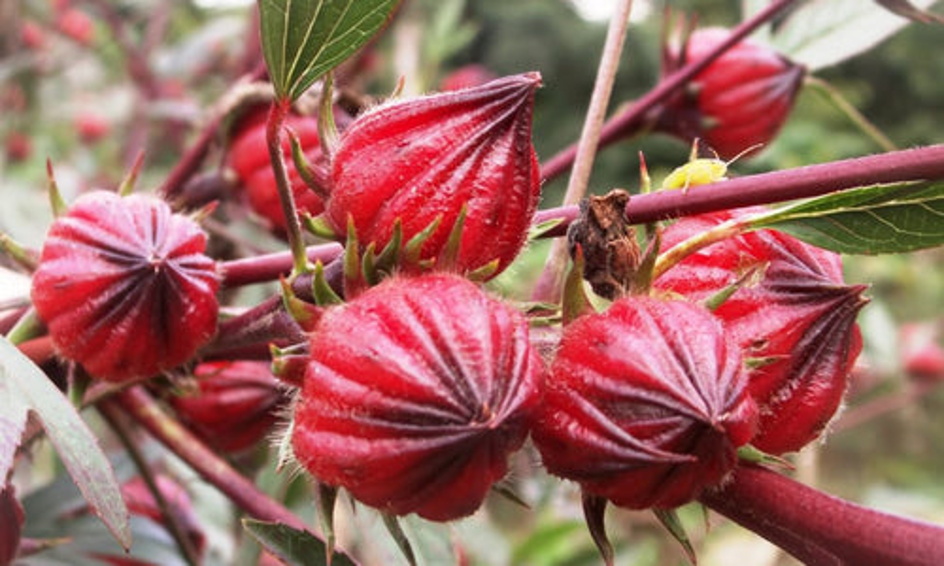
Prompt: How wide is the red stem located at [272, 265], for grasping purposes?
Response: I'd put it at 0.4 centimetres.

Prompt: Please work out how wide the roselle fruit located at [418, 395] is.
Response: Approximately 2.9 centimetres.

Prompt: What distance separates the red stem located at [272, 265] from the camera?
Response: Somewhere near 22.2 centimetres.

Prompt: Distance, the pointed sepal located at [574, 291] to the roselle fruit located at [418, 395]?
Response: approx 2.9 centimetres

